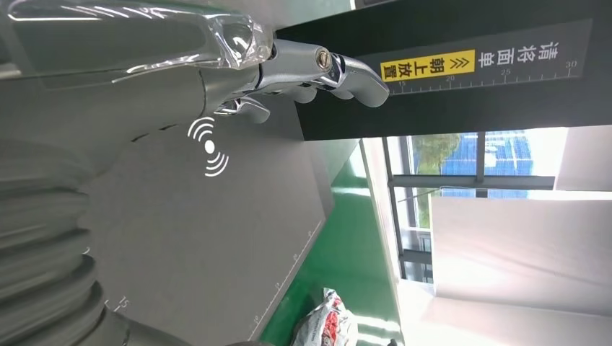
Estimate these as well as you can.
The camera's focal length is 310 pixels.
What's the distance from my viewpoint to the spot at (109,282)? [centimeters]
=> 15.7 cm
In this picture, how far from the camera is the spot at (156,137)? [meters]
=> 0.185 m
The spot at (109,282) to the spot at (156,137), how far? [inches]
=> 3.3 in
